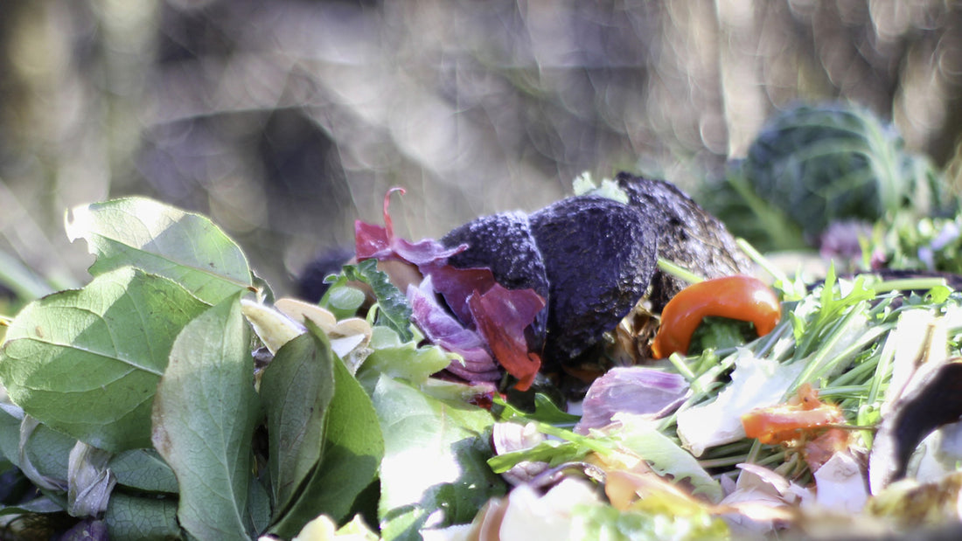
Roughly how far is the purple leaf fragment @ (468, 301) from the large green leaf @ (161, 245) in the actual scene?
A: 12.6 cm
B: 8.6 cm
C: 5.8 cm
A

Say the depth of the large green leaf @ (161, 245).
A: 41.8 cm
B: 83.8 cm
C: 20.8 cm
A

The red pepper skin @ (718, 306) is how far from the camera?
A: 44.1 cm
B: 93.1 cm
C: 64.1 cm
A

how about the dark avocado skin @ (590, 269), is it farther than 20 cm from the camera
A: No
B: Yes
B

